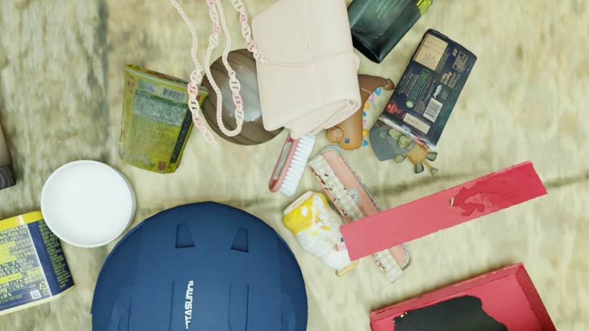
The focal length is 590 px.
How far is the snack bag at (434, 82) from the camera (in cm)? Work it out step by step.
Edges: (454, 42), (406, 134)
Real span ≈ 12.6 cm
Span in the image = √((454 - 406)² + (134 - 42)²) = 104 px
Depth = focal length × real span / span in the image = 590 × 12.6 / 104 = 71.5 cm
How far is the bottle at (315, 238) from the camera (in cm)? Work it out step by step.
Edges: (295, 199), (350, 270)
Real span ≈ 11.0 cm
Span in the image = √((350 - 295)² + (270 - 199)²) = 90 px
Depth = focal length × real span / span in the image = 590 × 11.0 / 90 = 72.1 cm
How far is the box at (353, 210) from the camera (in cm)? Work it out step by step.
Edges: (319, 152), (403, 275)
Real span ≈ 18.3 cm
Span in the image = √((403 - 319)² + (275 - 152)²) = 149 px
Depth = focal length × real span / span in the image = 590 × 18.3 / 149 = 72.5 cm
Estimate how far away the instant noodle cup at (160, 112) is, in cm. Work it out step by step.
Edges: (154, 70), (154, 172)
Real span ≈ 12.0 cm
Span in the image = 172 - 70 = 102 px
Depth = focal length × real span / span in the image = 590 × 12.0 / 102 = 69.4 cm
